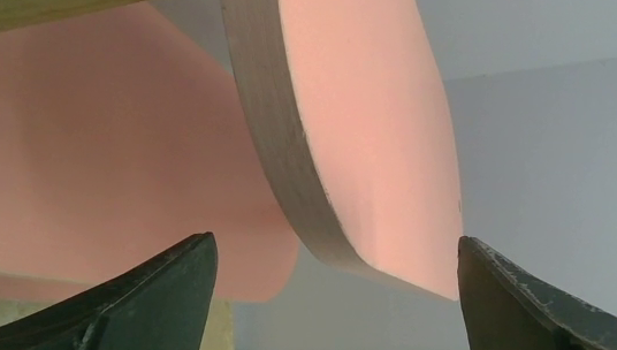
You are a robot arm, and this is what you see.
**Question:** How far does the camera sit from the spot at pixel (609, 38)? Measure in meters.
**Answer:** 0.526 meters.

**Question:** So how far away from us is the spot at pixel (494, 203) in this picture? Measure in meters.
**Answer:** 0.633 meters.

**Question:** i need the depth for the spot at pixel (273, 184)
Measure in meters.
**Answer:** 0.136 meters.

**Question:** Of the spot at pixel (98, 188) and the spot at pixel (23, 327), which sits deeper in the scene?
**Answer:** The spot at pixel (98, 188).

**Question:** Any idea how far the spot at pixel (98, 188) is from the spot at pixel (273, 184)? Measure in meters.
**Answer:** 0.179 meters.

**Question:** The spot at pixel (444, 260) and the spot at pixel (494, 203): distance? Measure in meters.
**Answer:** 0.362 meters.

**Question:** how far away is the spot at pixel (281, 97) from the camera in this shot
Measure in meters.
**Answer:** 0.123 meters.

**Question:** how about the spot at pixel (444, 260), is it farther than 0.16 meters from the camera
(yes/no)
**Answer:** Yes.

